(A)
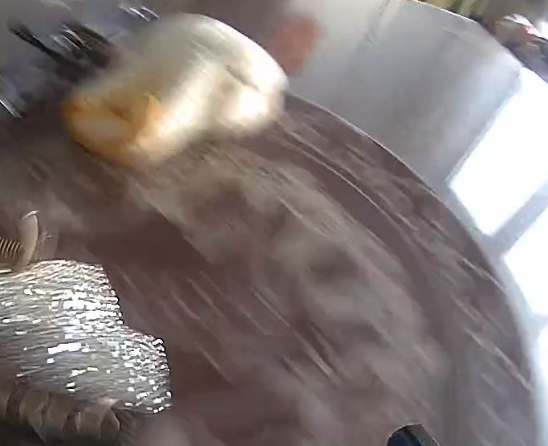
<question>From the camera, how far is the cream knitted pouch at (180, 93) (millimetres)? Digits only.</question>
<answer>196</answer>
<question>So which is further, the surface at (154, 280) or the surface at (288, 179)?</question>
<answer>surface at (288, 179)</answer>
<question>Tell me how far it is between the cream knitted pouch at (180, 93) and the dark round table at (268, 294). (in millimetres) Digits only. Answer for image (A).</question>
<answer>88</answer>
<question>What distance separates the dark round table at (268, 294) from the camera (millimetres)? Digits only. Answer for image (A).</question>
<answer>189</answer>
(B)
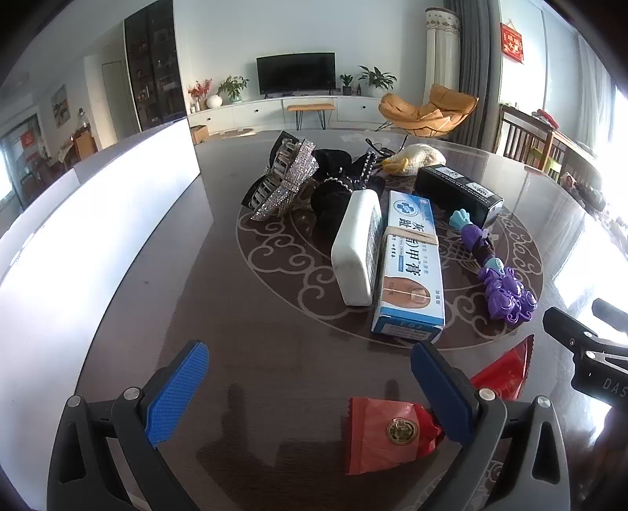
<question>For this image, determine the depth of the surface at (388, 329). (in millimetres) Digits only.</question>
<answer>135</answer>
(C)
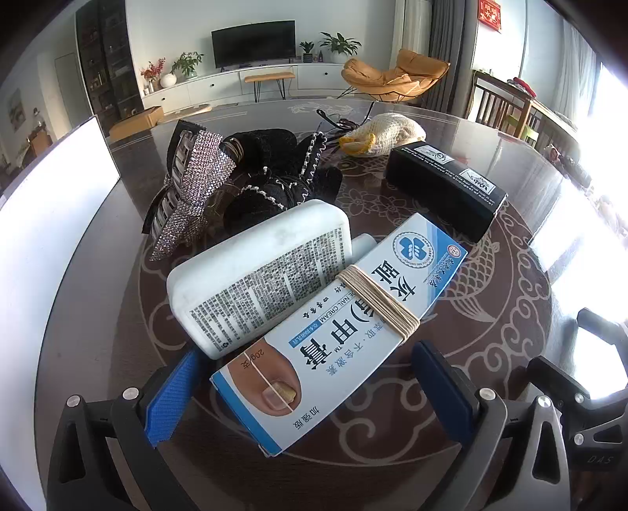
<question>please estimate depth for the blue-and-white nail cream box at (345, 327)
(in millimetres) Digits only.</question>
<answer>96</answer>
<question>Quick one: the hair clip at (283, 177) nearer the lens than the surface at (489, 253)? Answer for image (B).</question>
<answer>No.</answer>
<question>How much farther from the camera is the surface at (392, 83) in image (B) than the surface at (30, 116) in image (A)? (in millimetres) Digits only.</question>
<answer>1802</answer>
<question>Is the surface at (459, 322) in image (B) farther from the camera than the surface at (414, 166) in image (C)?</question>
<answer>No.</answer>
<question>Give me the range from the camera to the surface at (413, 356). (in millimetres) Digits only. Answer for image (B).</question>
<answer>101</answer>
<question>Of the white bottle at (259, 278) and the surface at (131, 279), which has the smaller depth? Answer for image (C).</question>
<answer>white bottle at (259, 278)</answer>
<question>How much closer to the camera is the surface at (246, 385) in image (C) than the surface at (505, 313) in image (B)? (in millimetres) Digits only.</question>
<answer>43</answer>
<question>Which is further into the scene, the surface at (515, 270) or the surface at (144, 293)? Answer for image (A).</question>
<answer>surface at (515, 270)</answer>
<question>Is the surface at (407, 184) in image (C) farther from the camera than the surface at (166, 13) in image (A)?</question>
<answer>No.</answer>
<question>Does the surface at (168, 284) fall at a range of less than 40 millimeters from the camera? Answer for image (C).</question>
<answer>No.</answer>
